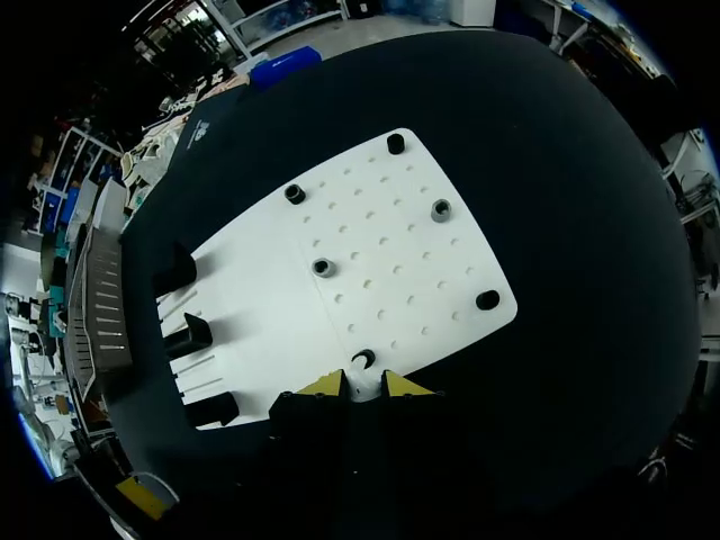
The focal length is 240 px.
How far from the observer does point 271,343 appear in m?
0.152

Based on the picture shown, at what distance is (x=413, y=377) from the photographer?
5.48 inches

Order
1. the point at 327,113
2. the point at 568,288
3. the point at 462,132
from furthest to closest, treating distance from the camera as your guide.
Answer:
the point at 327,113 > the point at 462,132 > the point at 568,288

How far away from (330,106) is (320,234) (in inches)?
5.54

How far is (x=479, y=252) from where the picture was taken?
0.134 meters

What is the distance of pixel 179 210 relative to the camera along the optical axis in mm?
207

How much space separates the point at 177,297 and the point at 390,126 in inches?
9.83

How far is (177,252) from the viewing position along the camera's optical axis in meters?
0.140

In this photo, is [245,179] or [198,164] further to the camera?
[198,164]

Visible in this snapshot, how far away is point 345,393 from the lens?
117mm

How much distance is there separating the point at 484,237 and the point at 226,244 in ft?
0.630

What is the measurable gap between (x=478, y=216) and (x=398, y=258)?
6.4 centimetres

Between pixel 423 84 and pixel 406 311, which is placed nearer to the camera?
pixel 406 311

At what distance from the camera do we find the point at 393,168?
15.0cm

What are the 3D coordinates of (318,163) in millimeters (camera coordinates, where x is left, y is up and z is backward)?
(37, 96, -172)

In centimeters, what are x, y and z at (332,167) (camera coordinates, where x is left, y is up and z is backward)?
(2.4, 8.5, -15.9)

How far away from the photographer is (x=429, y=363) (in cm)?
13.3

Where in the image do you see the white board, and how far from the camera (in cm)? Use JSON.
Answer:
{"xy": [371, 252], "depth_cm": 14.6}
